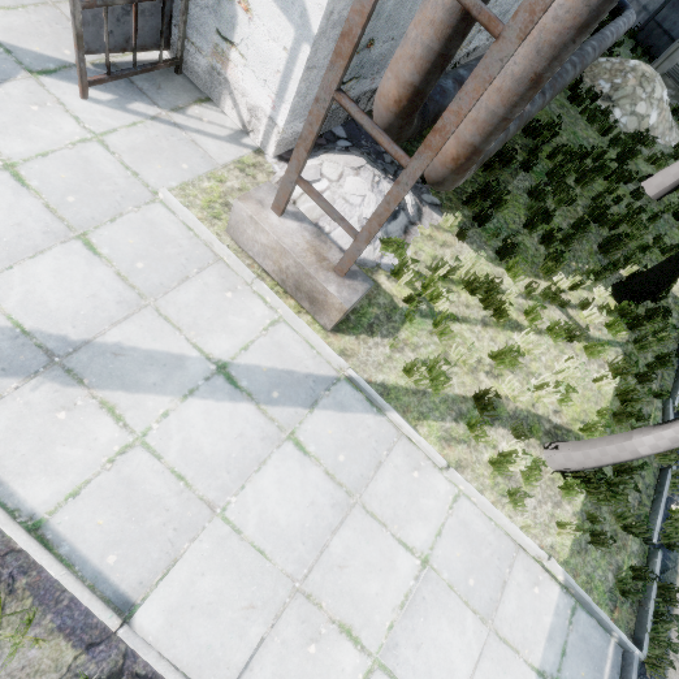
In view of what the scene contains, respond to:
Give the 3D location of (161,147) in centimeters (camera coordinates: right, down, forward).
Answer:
(-221, -239, 532)

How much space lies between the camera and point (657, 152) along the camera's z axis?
12473mm

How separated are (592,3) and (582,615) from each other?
21.1 feet

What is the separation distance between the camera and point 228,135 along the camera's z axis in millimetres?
5875

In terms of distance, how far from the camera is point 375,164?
655cm

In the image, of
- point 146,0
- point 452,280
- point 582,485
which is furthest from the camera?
point 452,280

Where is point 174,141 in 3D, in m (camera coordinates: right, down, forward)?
(-2.10, -2.54, 5.45)

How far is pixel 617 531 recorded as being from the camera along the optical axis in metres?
5.72

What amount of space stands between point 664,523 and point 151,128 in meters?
9.09

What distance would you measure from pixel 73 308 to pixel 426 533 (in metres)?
4.30

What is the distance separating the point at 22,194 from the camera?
4.35m

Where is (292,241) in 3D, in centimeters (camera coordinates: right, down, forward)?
(-53, -111, 475)

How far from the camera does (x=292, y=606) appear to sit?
373 centimetres

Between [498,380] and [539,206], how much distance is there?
4236 millimetres

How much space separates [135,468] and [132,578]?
33.9 inches

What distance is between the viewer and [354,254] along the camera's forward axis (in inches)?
177

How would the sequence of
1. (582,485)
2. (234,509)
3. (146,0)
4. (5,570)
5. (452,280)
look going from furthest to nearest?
1. (452,280)
2. (582,485)
3. (146,0)
4. (234,509)
5. (5,570)

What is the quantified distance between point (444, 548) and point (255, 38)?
632cm

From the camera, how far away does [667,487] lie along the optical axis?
636 cm

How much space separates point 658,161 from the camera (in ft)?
41.6

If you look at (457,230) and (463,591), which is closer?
(463,591)

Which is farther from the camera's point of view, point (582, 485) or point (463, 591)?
point (582, 485)

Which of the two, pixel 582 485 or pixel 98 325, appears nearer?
pixel 98 325
